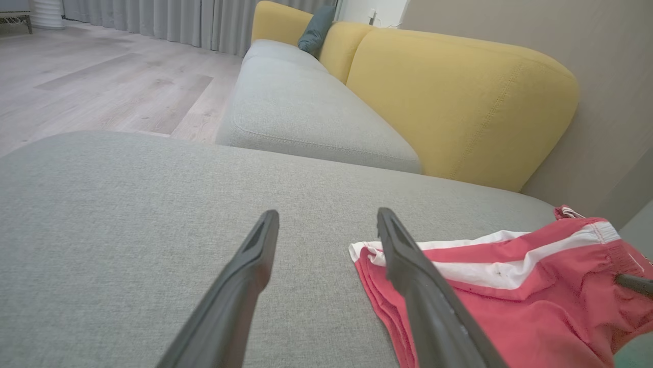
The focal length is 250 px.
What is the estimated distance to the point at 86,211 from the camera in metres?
0.22

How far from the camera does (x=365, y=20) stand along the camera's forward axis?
7.155 ft

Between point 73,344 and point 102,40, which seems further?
point 102,40

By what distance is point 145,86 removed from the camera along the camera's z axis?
1533mm

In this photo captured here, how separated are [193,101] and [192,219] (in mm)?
1586

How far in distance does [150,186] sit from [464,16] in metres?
1.43

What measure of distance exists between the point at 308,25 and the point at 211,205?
2.51 meters

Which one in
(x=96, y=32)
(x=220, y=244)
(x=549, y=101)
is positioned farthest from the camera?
(x=96, y=32)

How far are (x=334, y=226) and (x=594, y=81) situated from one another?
868mm

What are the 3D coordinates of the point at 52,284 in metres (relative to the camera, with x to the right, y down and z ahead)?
(-0.191, 0.062, 0.162)

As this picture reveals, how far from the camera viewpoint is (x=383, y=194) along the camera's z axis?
375mm

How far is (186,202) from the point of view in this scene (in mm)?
259

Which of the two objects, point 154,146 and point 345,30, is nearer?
point 154,146

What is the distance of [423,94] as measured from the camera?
2.705ft

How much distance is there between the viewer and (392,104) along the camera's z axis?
1.00 meters

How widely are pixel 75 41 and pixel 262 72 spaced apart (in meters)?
2.33

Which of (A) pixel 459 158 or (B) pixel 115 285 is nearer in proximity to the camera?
(B) pixel 115 285

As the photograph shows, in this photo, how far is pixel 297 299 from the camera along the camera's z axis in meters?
0.20

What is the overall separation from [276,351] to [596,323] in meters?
0.30

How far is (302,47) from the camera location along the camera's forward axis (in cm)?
218.3

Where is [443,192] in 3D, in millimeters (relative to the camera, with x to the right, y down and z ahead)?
(211, -4, 447)

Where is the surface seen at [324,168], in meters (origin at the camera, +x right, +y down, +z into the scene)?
(-0.004, -0.045, 0.416)

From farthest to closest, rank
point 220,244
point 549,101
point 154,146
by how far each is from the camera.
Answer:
1. point 549,101
2. point 154,146
3. point 220,244
